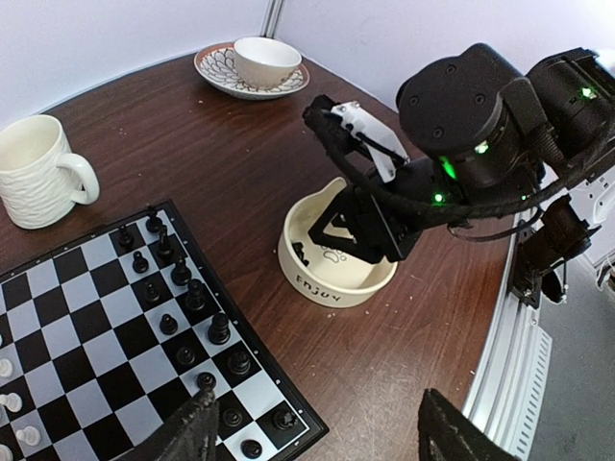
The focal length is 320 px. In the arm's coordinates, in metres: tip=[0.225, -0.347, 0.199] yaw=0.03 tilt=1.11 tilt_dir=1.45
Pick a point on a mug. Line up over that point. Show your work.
Mug: pixel (45, 178)
Spot straight below the gripper: (256, 434)
Gap right in the picture: about -0.241 m
Gap up in the picture: about 0.173 m
Picture right, in the arm's axes = (cos(yaw), sin(yaw)) = (cos(0.03), sin(0.03)) = (1.000, 0.030)
Picture up, in the arm's axes = (-sin(yaw), cos(yaw)) = (-0.030, 1.000)
Move = gap right * picture right + gap up * picture up = -0.241 * (1.000, 0.030) + 0.173 * (-0.030, 1.000) = (-0.246, 0.166) m
Target = tip + move = (0.225, -0.347) + (-0.246, 0.166) = (-0.021, -0.181) m
Length of the move = sqrt((-0.246)^2 + 0.166^2) = 0.297 m
Lined up before the move (within 0.02 m)? 0.297 >= 0.02, so no
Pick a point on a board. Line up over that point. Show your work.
Board: pixel (99, 376)
Spot straight below the gripper: (256, 434)
Gap right in the picture: about -0.133 m
Gap up in the picture: about 0.023 m
Picture right, in the arm's axes = (cos(yaw), sin(yaw)) = (cos(0.03), sin(0.03)) = (1.000, 0.030)
Picture up, in the arm's axes = (-sin(yaw), cos(yaw)) = (-0.030, 1.000)
Move = gap right * picture right + gap up * picture up = -0.133 * (1.000, 0.030) + 0.023 * (-0.030, 1.000) = (-0.134, 0.019) m
Target = tip + move = (0.225, -0.347) + (-0.134, 0.019) = (0.091, -0.328) m
Length of the move = sqrt((-0.134)^2 + 0.019^2) = 0.135 m
Lined up before the move (within 0.02 m)? 0.135 >= 0.02, so no
